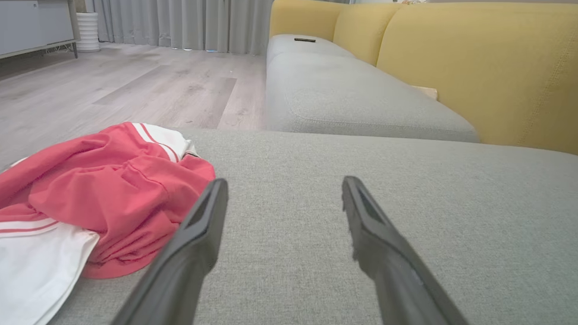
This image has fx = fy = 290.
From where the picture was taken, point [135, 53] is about 309.2 centimeters away.
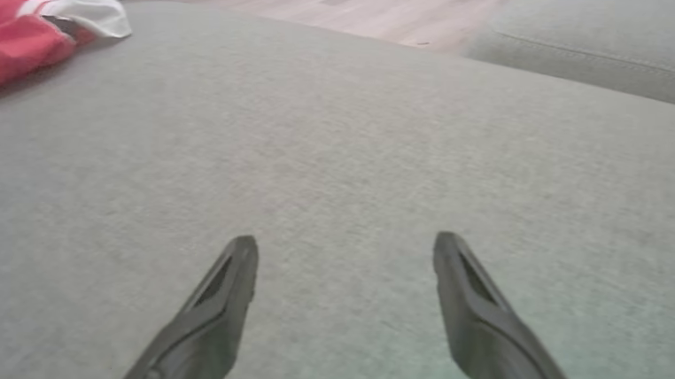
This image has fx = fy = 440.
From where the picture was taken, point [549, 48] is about 48.1 centimeters away.
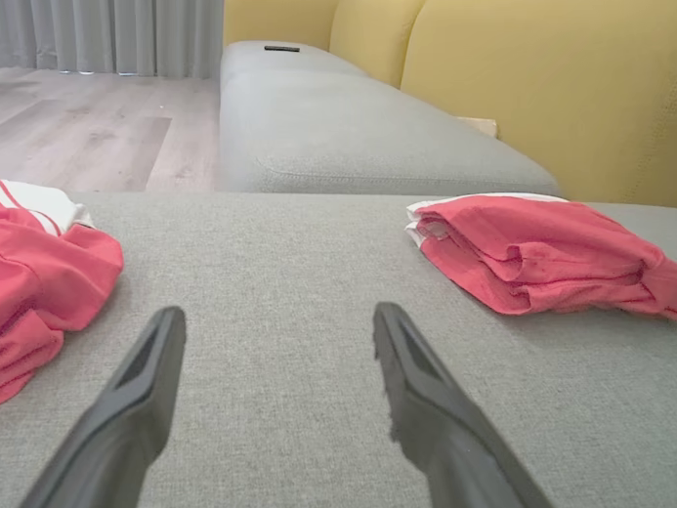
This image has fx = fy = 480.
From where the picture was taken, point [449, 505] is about 7.2 centimeters away.
